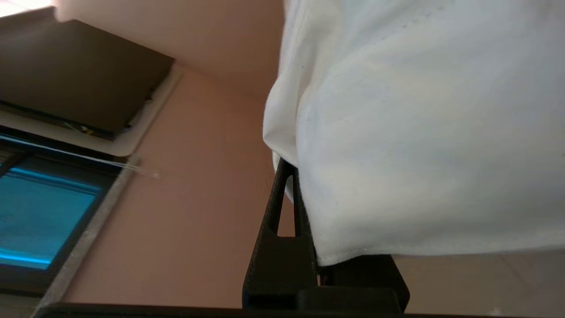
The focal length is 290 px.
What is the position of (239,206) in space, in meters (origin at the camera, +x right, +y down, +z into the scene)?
(-0.199, 0.199, 1.308)

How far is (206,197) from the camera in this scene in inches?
49.83

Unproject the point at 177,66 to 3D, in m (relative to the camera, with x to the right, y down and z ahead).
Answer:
(-0.836, -0.755, 2.256)

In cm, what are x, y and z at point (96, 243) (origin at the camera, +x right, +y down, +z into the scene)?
(-59.1, 25.6, 89.8)

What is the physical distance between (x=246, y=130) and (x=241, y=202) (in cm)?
68.7

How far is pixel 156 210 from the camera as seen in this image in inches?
43.13

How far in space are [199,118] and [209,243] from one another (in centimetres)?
93.0

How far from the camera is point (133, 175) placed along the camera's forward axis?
1.186 meters

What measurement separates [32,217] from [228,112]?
4.211ft

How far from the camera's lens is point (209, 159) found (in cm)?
148.2

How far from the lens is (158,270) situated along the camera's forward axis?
3.004ft

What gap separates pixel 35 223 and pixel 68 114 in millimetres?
380

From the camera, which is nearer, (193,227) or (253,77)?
(193,227)

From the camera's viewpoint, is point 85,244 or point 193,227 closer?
point 85,244

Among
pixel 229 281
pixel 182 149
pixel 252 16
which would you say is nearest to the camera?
pixel 229 281

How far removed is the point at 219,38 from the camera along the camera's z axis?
87.94 inches

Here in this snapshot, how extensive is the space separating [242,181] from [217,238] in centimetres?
40.0

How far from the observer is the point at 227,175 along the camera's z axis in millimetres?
1442

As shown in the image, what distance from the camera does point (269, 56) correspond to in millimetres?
2351

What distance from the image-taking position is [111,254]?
35.23 inches

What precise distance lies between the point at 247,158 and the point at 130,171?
24.75 inches

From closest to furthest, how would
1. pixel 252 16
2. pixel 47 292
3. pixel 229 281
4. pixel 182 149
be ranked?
pixel 47 292 < pixel 229 281 < pixel 182 149 < pixel 252 16

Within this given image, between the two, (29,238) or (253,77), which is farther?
(253,77)
